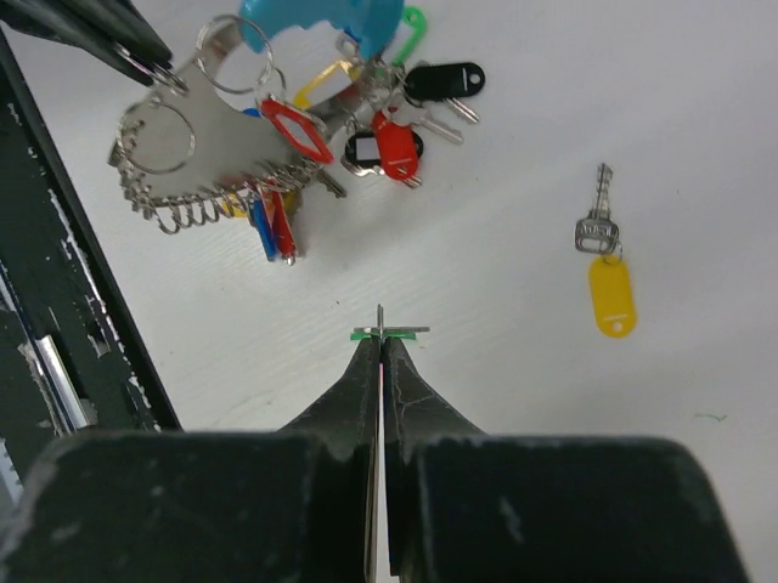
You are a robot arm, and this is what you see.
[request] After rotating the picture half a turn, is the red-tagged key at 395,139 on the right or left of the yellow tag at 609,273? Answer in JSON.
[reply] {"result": "right"}
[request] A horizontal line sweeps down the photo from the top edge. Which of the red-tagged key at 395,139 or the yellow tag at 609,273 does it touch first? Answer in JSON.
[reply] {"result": "the red-tagged key"}
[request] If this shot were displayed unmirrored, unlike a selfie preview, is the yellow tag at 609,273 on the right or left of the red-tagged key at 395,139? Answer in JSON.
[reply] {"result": "right"}
